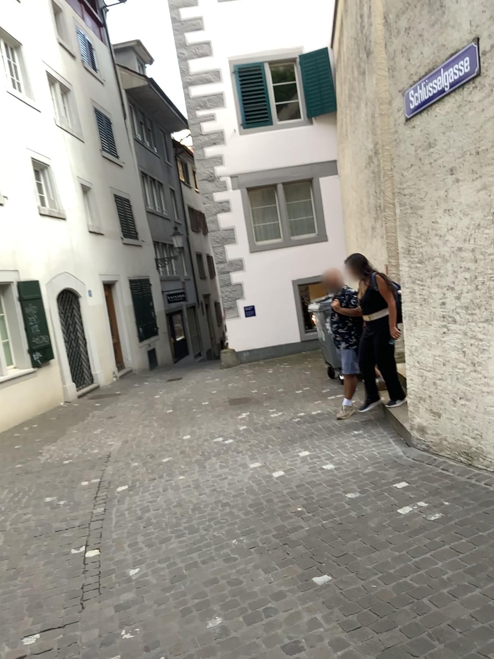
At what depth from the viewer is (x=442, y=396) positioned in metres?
3.92

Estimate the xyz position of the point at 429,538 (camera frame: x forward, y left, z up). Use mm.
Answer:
(2875, -962, -1128)

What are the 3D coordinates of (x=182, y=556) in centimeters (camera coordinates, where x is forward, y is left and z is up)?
(340, 39, -145)

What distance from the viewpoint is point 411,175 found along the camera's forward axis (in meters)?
3.99

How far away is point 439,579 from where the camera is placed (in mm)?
2461

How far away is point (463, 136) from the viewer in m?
3.38

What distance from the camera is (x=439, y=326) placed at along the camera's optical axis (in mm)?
3867

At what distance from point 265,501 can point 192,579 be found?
3.44ft

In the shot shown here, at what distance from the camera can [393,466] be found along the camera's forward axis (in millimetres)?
4117

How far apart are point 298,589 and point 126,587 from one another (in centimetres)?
109

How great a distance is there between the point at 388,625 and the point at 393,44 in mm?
3840

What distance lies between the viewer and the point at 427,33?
3.65 meters

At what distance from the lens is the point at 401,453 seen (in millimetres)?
4344

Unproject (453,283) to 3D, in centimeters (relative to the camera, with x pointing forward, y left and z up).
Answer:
(368, -139, 26)

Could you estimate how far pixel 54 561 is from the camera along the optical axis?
3791 millimetres

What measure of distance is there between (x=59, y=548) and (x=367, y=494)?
2.26 metres
